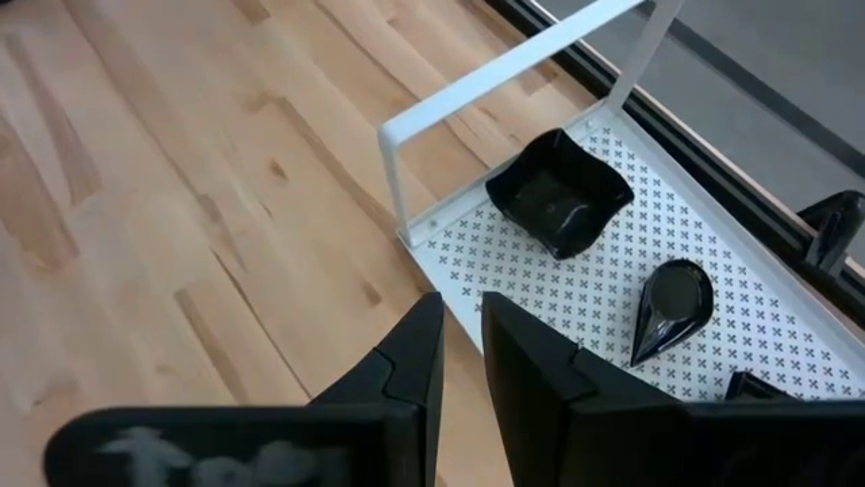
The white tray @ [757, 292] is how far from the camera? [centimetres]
Around 34.2 cm.
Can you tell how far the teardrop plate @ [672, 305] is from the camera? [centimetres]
Somewhere near 32.6 cm.
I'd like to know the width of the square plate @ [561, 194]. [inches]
About 3.5 in across.
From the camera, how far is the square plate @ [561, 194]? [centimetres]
Looks like 37.2 cm.
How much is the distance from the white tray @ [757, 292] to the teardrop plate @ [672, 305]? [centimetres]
Just about 7.9 cm.
